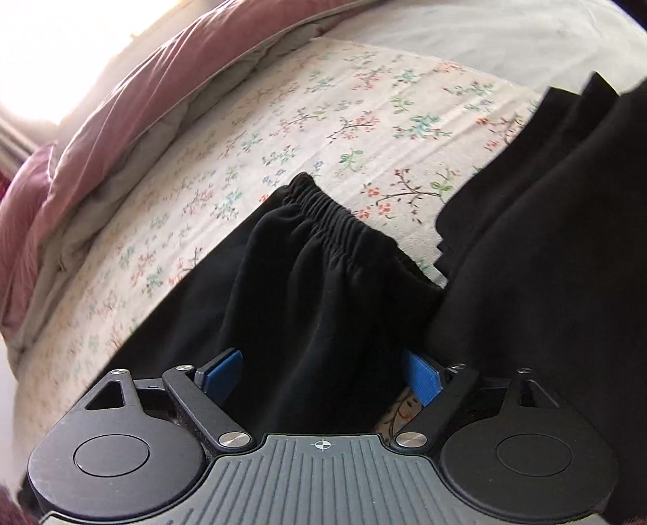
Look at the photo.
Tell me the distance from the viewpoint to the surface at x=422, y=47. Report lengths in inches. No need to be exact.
around 11 inches

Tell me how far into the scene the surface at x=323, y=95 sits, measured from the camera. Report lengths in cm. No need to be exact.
around 31 centimeters

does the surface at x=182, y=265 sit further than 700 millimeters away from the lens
no

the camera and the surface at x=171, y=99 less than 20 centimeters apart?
no

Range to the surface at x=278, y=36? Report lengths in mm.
around 445 millimeters

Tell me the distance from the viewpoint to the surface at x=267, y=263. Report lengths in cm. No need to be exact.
around 17 centimeters

